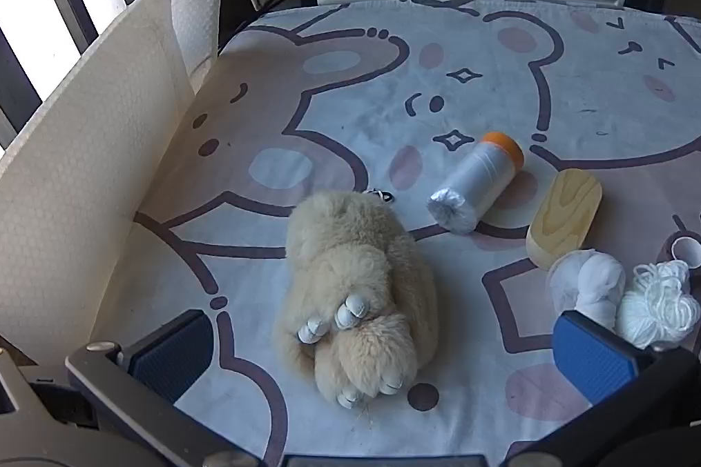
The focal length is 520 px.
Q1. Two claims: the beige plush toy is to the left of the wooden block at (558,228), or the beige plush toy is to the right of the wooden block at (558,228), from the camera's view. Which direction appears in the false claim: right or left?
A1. right

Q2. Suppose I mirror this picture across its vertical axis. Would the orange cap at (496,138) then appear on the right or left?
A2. left

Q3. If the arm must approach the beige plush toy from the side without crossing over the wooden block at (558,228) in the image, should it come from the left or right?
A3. left

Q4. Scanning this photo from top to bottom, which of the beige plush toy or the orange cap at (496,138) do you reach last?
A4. the beige plush toy

